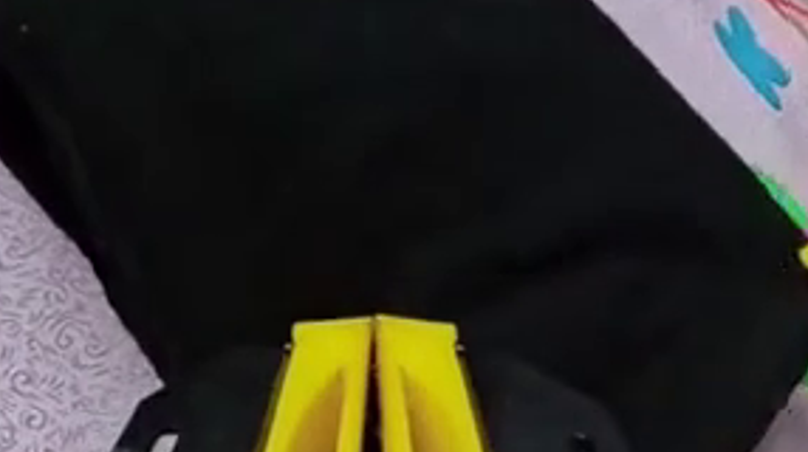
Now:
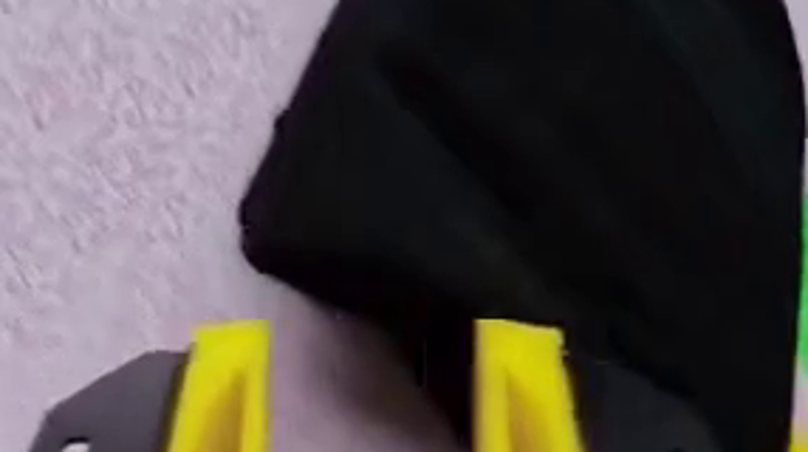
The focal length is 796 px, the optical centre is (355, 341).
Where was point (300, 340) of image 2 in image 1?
out of view
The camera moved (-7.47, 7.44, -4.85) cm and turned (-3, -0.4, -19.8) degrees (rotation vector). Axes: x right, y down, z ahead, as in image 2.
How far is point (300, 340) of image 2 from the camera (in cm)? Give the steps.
Same point in image 1: out of view, so can't triangulate
Depth by eye ≈ 29.6 cm
